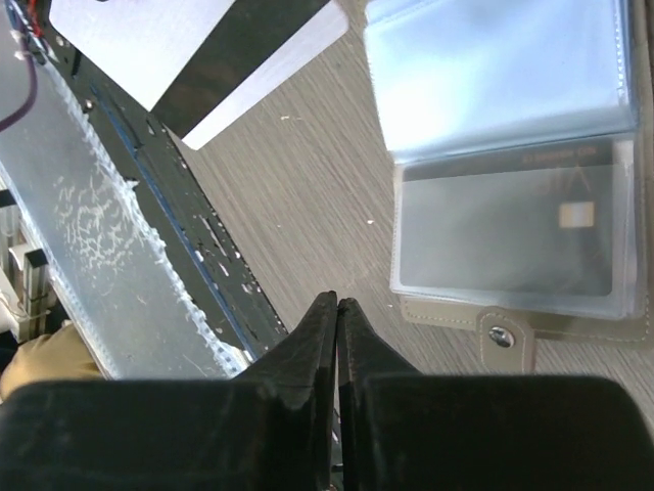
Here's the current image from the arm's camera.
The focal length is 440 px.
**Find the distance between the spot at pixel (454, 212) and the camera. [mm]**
180 mm

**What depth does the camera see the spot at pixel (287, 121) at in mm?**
254 mm

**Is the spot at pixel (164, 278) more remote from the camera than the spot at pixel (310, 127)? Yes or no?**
yes

